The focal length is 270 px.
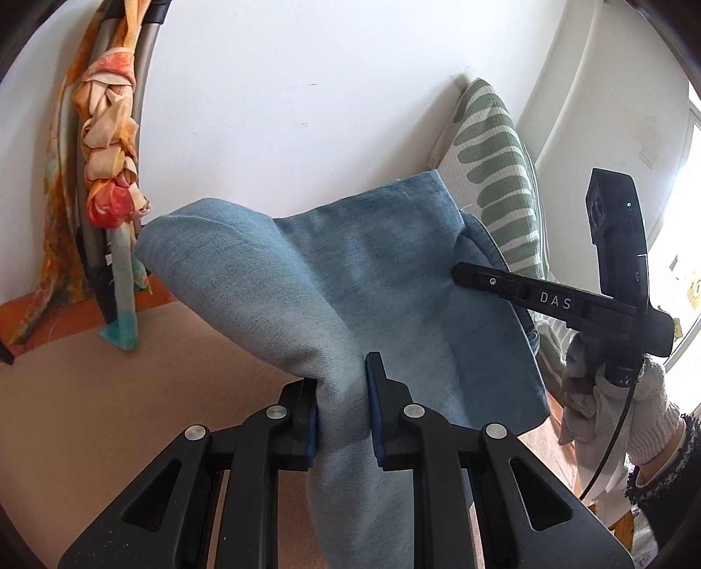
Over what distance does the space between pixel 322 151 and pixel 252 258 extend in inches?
11.67

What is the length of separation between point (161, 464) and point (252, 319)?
0.06m

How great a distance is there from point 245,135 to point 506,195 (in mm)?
455

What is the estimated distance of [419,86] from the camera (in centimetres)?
35.2

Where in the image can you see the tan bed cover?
(88, 394)

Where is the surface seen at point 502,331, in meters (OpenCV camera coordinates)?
(0.120, 0.033, 0.178)

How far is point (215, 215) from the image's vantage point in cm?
12.1

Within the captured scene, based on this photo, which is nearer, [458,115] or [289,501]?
[289,501]

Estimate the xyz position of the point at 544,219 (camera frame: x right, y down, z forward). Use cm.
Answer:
(71.6, -24.8, 74.7)

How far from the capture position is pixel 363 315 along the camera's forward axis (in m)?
0.17

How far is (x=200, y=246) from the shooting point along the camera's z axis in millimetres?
105

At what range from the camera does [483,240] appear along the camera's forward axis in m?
0.20

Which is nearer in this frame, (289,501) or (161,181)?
(289,501)

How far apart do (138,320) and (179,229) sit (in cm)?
17.1

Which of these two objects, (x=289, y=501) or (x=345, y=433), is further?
(x=289, y=501)

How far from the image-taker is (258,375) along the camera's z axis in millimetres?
227

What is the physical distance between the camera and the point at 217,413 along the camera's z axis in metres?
0.18

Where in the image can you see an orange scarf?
(110, 175)

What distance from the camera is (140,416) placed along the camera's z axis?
147 millimetres
